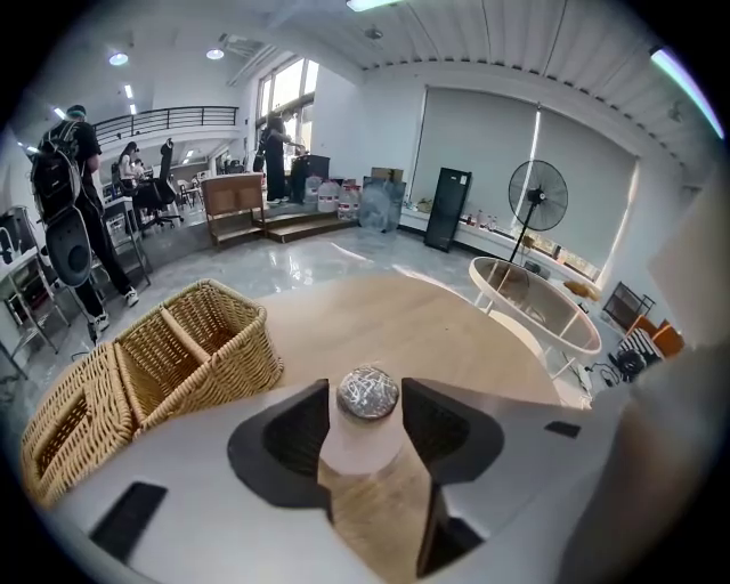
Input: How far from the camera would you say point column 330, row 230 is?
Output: It's 95.2 inches away.
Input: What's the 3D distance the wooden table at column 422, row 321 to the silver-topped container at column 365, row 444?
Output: Around 8.7 inches.
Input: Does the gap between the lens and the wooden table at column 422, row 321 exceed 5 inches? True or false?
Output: true
